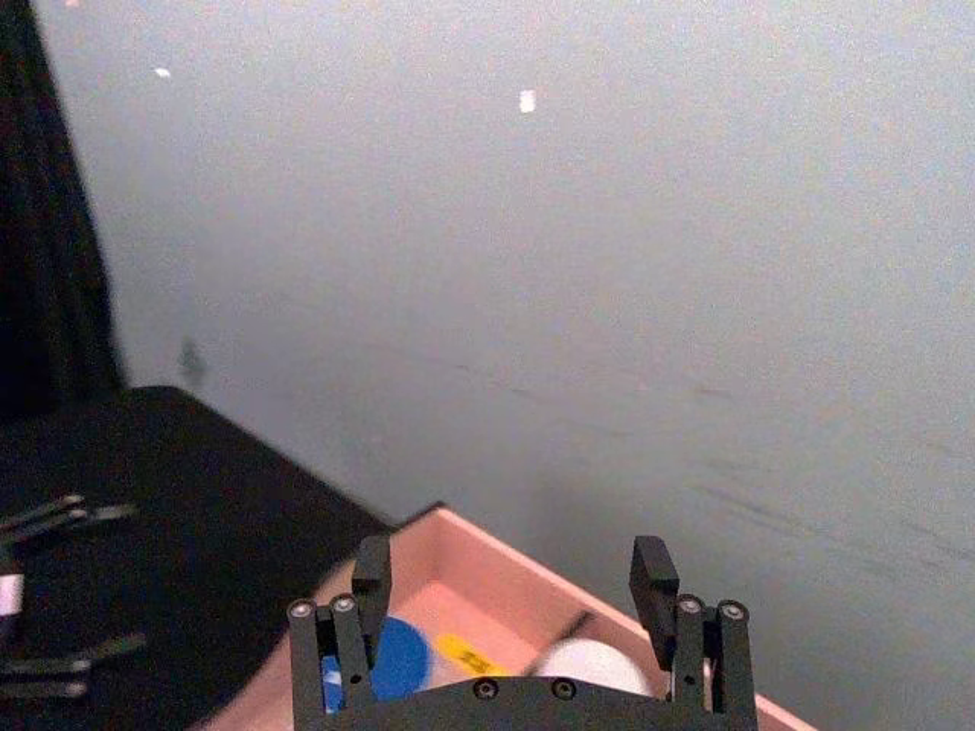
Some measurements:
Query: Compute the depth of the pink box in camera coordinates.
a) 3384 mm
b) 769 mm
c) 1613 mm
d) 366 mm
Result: d
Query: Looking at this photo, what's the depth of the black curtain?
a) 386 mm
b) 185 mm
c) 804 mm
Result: c
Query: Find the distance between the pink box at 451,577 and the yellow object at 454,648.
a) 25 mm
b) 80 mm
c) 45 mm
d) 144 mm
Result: c
